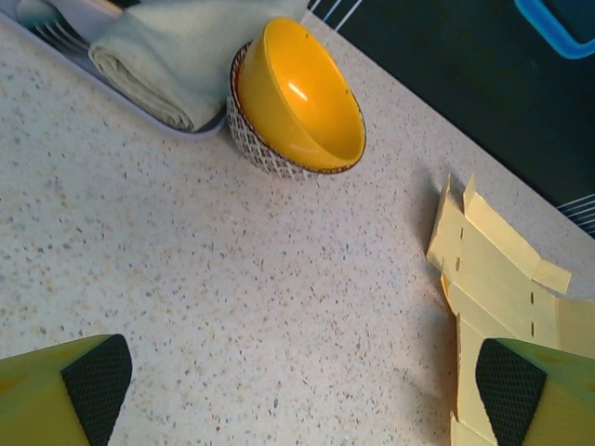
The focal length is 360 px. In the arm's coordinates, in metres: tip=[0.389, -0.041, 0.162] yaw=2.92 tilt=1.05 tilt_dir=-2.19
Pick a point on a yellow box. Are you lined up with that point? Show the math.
Yellow box: pixel (493, 279)
Where the gripper would land if it went straight down: (156, 375)
Offset right in the picture ≈ 0.372 m
Offset up in the picture ≈ 0.121 m
Picture right, in the arm's axes = (cos(yaw), sin(yaw)) = (cos(2.92), sin(2.92)) = (-0.976, 0.220)
Picture up, in the arm's axes = (-sin(yaw), cos(yaw)) = (-0.220, -0.976)
Move = offset right × picture right + offset up × picture up = 0.372 × (-0.976, 0.220) + 0.121 × (-0.220, -0.976) = (-0.390, -0.036) m
Target = tip + move = (0.389, -0.041) + (-0.390, -0.036) = (-0.001, -0.077) m
Length of the move = √((-0.390)² + (-0.036)²) = 0.392 m
Lined up (within 0.02 m)? 0.392 ≥ 0.02, so no
